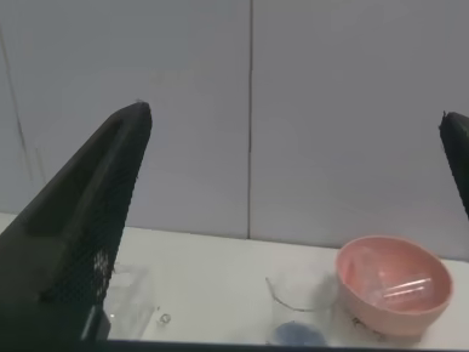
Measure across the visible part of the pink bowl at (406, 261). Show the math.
True span ≈ 14.6 cm
Opposite edges: (339, 286), (452, 286)
Span in pixels = 452 - 339 = 113 px
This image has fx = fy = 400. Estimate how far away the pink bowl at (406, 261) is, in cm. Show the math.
Depth = focal length * true span / span in pixels = 400 * 14.6 / 113 = 51.7 cm
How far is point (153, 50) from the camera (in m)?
0.585
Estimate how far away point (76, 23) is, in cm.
58.3
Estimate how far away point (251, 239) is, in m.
0.688
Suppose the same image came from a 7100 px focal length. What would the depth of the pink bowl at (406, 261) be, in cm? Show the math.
Depth = focal length * true span / span in pixels = 7100 * 14.6 / 113 = 917.3 cm
